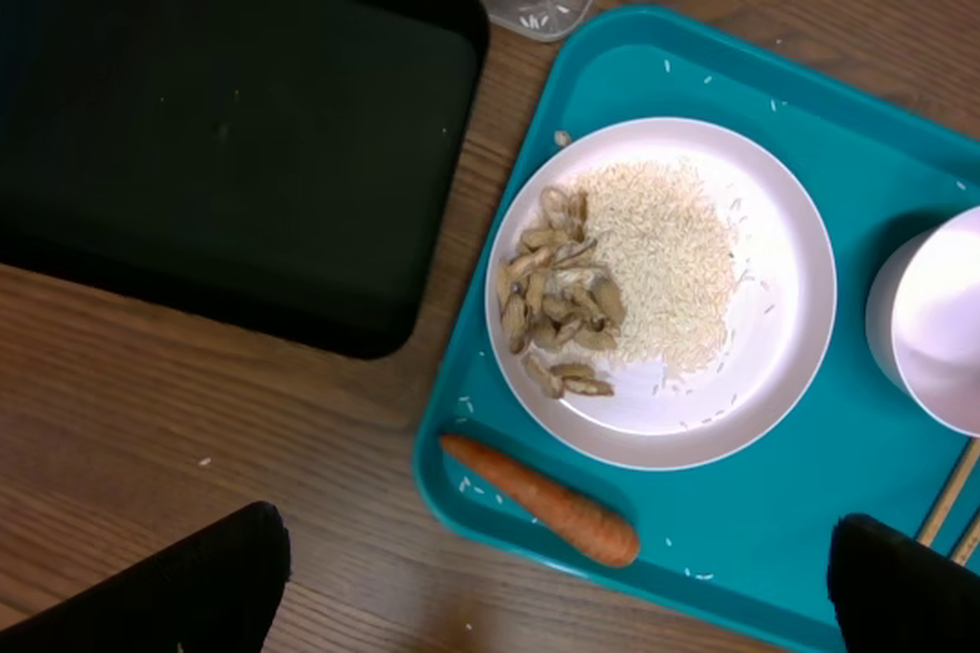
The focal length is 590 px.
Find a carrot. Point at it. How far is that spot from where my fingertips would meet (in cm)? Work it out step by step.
Where the fingertips would meet: pixel (555, 536), depth ≈ 9.5 cm
Carrot: pixel (592, 528), depth ≈ 32.0 cm
Forward = object depth − fingertip depth = 32.0 − 9.5 = 22.5 cm
Right of the fingertips ≈ 1.8 cm
Down from the fingertips ≈ 7.5 cm
Distance = √(forward² + right² + down²) = √(22.5² + 1.8² + 7.5²) = 23.8 cm
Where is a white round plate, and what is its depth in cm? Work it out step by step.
Position in the image: (674, 423)
Opposite edges: (660, 118), (660, 468)
Size in the image = 468 − 118 = 350 px
Actual size ≈ 18.9 cm
Depth = focal length × actual size ÷ size in the image = 590 × 18.9 ÷ 350 = 31.9 cm
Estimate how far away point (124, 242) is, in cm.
31.8
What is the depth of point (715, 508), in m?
0.346
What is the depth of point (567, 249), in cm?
31.3
